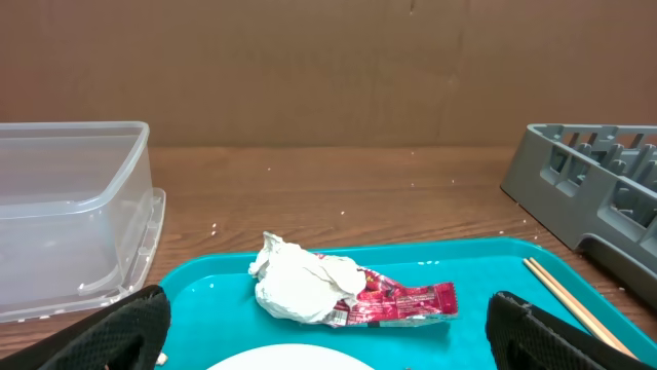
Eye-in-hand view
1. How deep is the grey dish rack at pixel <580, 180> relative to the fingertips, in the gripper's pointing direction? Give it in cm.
29.7
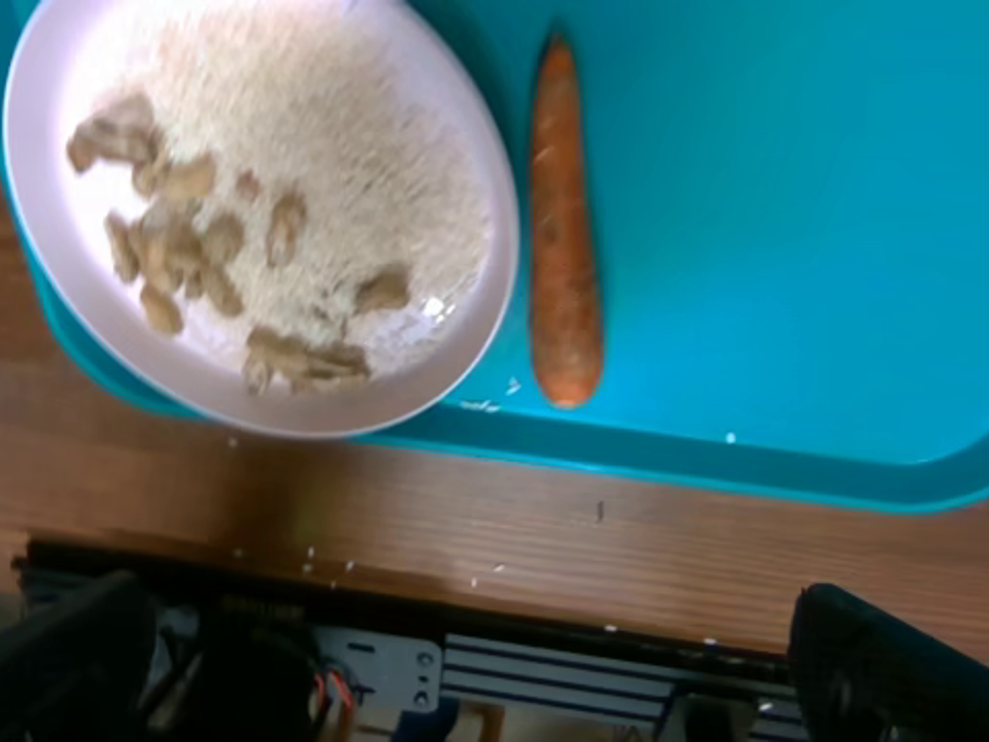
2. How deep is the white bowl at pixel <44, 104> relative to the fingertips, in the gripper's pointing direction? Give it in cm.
17.6
